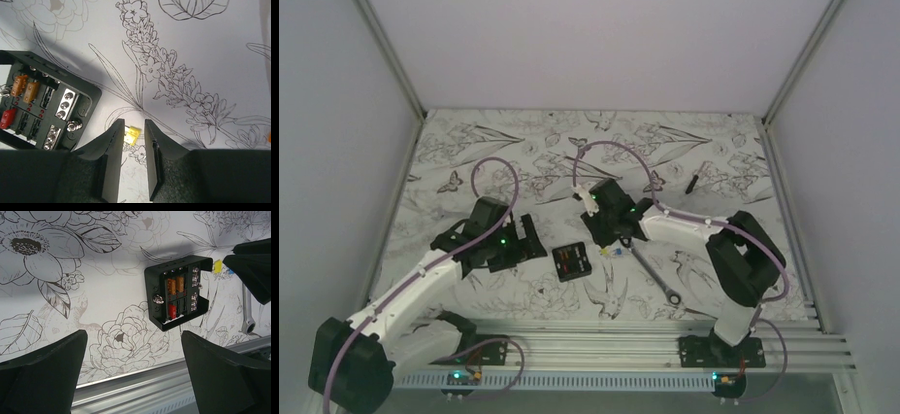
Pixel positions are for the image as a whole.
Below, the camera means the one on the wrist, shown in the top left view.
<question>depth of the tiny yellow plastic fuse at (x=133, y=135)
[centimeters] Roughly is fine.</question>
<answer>approx. 18 cm</answer>
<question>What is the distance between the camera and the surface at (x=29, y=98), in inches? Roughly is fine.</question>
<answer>approx. 6 in</answer>
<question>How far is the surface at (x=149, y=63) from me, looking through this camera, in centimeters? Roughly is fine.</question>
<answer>approx. 16 cm</answer>
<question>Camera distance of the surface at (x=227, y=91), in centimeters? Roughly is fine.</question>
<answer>approx. 16 cm</answer>
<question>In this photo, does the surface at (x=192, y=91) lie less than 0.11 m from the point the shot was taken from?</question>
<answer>no</answer>
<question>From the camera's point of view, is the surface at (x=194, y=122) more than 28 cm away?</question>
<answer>no</answer>
